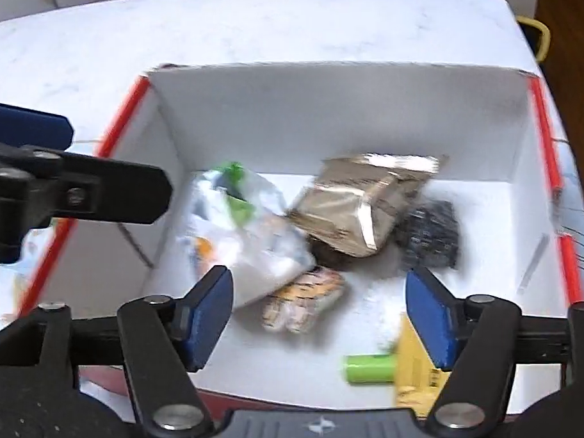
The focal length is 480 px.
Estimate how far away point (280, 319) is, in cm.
27.7
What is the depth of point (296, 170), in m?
0.383
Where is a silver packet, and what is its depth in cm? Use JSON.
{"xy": [362, 194], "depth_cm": 28.9}
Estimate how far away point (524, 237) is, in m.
0.290
